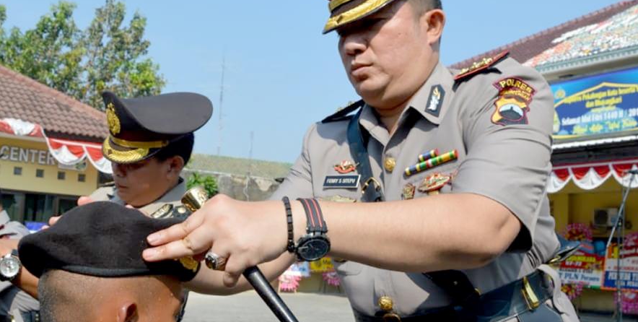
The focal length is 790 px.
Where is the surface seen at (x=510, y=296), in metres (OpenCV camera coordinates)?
(0.54, 0.38, 2.24)

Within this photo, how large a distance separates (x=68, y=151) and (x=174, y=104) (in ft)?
55.4

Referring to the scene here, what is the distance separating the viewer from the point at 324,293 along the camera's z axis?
2573 centimetres

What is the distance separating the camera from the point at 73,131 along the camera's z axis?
2016cm

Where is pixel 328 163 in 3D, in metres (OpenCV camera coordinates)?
(0.03, 0.01, 2.62)

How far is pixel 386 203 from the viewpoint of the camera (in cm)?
166

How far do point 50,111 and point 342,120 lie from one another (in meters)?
20.1

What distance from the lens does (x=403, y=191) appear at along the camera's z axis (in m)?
2.35

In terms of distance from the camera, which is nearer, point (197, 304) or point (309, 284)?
point (197, 304)

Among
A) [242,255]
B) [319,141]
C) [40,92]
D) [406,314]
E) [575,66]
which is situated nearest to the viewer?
[242,255]

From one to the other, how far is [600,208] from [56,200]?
13950mm

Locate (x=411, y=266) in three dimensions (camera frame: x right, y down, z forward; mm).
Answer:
(196, 223, 1665)

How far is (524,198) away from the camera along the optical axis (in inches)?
71.2

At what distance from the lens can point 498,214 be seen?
1.74m

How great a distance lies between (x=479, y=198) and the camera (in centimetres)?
173

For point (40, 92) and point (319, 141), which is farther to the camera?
point (40, 92)

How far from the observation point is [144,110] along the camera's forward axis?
3554 millimetres

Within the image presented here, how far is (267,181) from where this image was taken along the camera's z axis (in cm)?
3151

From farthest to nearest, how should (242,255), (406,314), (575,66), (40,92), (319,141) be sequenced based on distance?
(40,92) > (575,66) > (319,141) > (406,314) > (242,255)

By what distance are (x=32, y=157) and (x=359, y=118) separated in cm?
1884

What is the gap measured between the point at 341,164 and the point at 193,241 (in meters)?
1.12

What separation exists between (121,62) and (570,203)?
799 inches

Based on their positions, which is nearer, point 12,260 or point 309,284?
point 12,260
